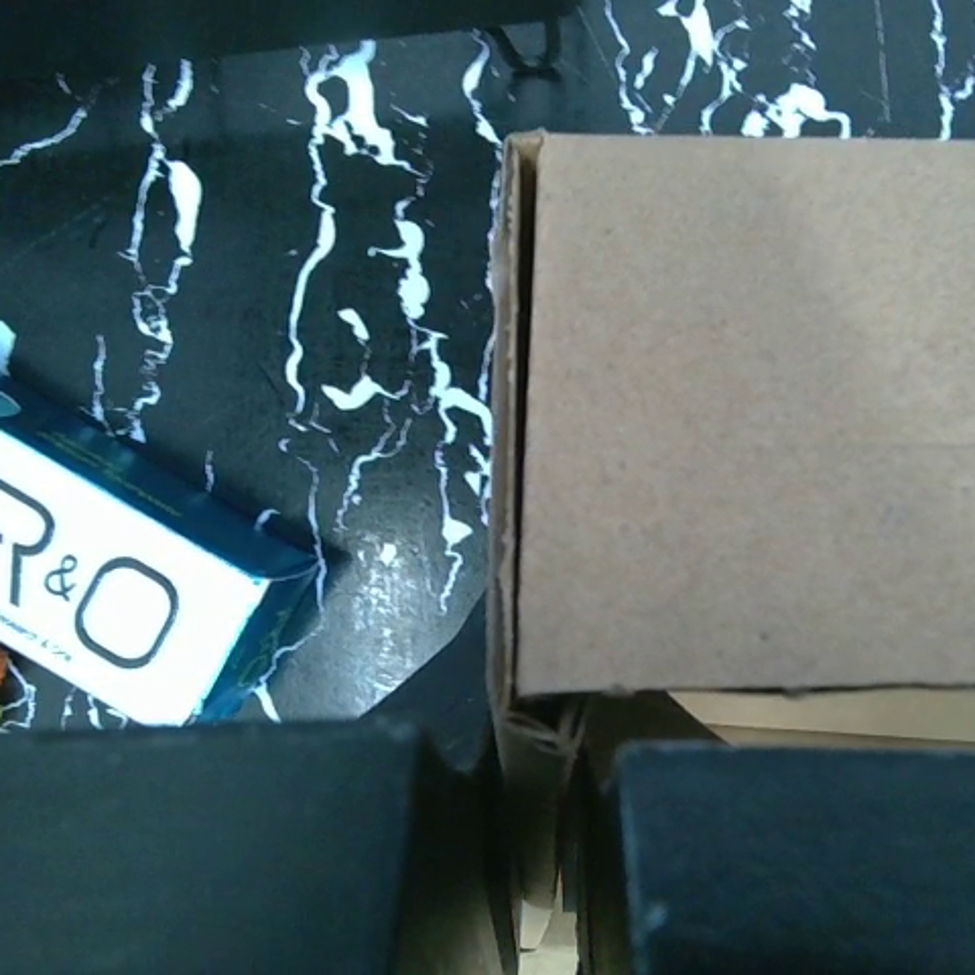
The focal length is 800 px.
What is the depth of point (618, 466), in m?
0.074
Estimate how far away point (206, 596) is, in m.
0.194
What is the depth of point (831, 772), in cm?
3.6
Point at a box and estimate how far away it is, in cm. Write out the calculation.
Location: (100, 567)
Edge pixels: (1, 640), (122, 443)
Apparent span = sqrt((122 - 1)**2 + (640 - 443)**2) = 231 px
Physical span ~ 6.1 cm
Depth = focal length * physical span / apparent span = 800 * 6.1 / 231 = 21.1 cm
